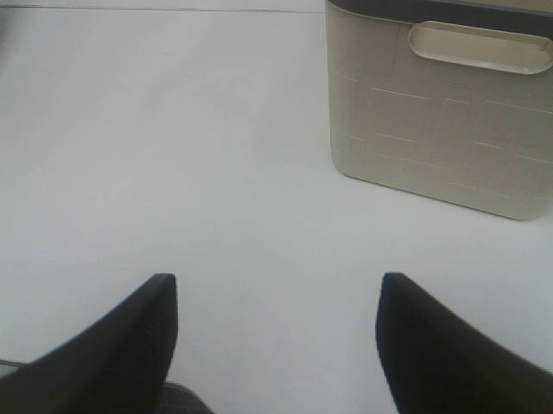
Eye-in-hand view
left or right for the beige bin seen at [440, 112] right
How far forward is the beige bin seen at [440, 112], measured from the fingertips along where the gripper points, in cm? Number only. 23.7
